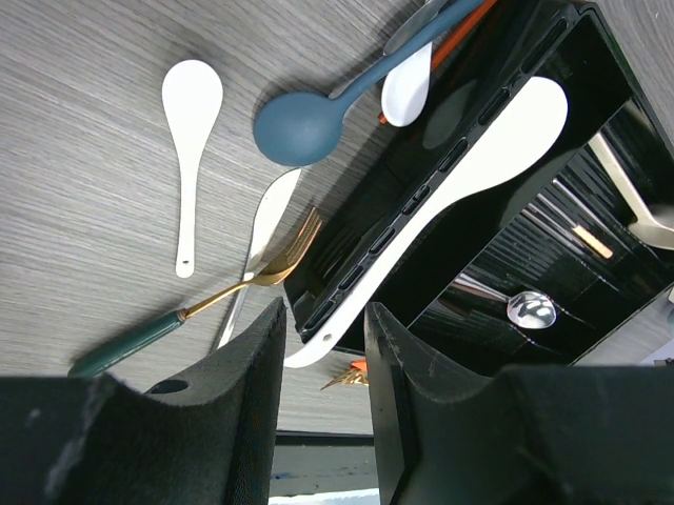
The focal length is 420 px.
The gold fork seen at [118, 349] right of the gripper? (Y/N) N
If the hand keeps moving straight where it points, how far until the fingertips are level with the small white ceramic spoon seen at [193, 86]? (Unit: centimetres) Tell me briefly. Around 8.5 cm forward.
Could you estimate how far the blue spoon seen at [298, 126] is from the fingertips of the gripper? (Unit: centimetres) Answer in a sentence. The fingertips are 9.5 cm from the blue spoon seen at [298, 126].
How far ahead, along the approach direction, is the gold fork seen at [118, 349] from the gripper fingers? (Unit: centimetres) Tell me briefly. 3.7 cm in the pointing direction.
The small white ceramic spoon seen at [193, 86], left or right of the fingertips, and how much? (Unit: centimetres) Tell me briefly. Should be 5.7 cm to the left.
